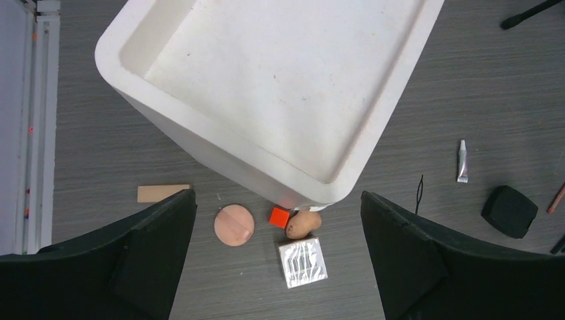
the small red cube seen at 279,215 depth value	0.421 m
